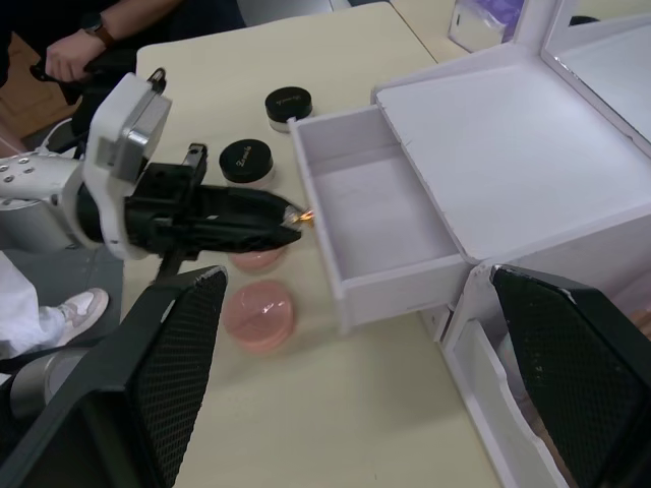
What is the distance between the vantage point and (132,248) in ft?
0.836

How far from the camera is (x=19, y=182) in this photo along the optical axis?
0.242 m

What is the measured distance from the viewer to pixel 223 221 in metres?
0.252

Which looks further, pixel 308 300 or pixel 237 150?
pixel 237 150

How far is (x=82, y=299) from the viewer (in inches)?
41.74

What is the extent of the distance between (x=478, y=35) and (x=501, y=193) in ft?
1.242

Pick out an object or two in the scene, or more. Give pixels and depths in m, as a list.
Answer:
- round pink makeup sponges [262, 314]: 0.318 m

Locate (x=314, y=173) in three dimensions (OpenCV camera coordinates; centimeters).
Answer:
(-0.7, -5.0, 30.8)

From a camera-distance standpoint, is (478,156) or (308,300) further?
(308,300)

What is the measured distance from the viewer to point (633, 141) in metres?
0.229

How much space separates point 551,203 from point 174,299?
0.209 metres

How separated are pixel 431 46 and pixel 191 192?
438 millimetres

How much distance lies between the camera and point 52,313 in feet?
3.210

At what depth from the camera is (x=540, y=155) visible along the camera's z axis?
0.238m

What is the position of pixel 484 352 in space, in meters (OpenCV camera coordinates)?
(0.093, 0.066, 0.231)

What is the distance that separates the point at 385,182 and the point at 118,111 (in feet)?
0.600

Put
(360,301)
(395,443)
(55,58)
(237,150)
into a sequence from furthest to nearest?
(55,58), (237,150), (395,443), (360,301)

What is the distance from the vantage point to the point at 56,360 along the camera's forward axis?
39.9cm
